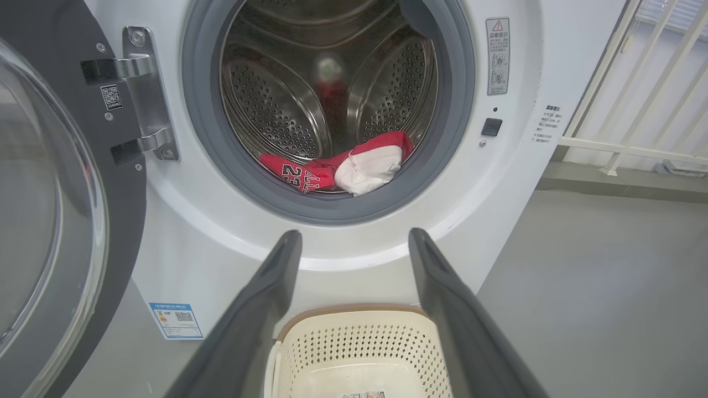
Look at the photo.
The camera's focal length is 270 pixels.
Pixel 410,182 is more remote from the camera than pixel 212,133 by 6 cm.
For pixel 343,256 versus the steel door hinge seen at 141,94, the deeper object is pixel 343,256.
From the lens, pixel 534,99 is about 30 cm away.
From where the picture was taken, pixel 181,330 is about 47 cm away.
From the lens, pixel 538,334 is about 58 cm away.
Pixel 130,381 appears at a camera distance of 44 cm.
